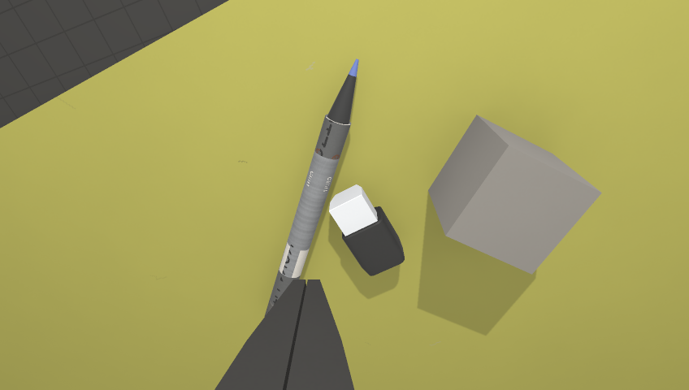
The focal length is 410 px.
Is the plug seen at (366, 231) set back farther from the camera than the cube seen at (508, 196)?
yes
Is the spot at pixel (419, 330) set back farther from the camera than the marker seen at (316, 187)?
yes
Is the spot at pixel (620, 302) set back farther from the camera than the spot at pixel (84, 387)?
no
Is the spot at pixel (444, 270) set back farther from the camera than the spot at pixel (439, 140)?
yes
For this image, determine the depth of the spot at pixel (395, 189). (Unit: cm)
about 18.9cm
